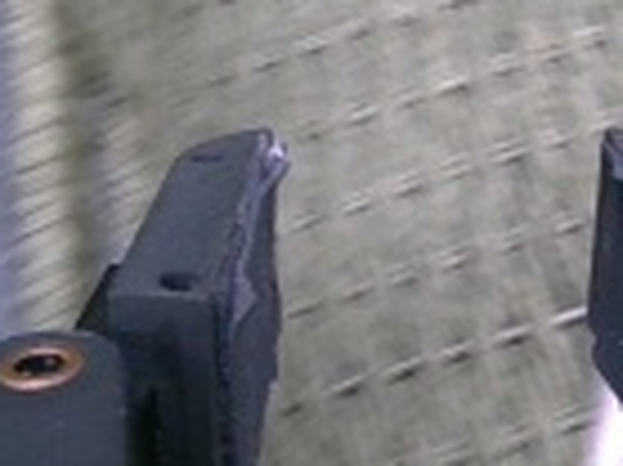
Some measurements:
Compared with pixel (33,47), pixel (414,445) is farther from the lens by 7 cm.
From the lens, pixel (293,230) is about 25 cm away.
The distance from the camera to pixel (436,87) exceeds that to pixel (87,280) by 12 cm.
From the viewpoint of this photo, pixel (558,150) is 24 cm away.
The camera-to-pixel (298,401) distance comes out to 23 cm.
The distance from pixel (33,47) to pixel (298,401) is 11 cm.
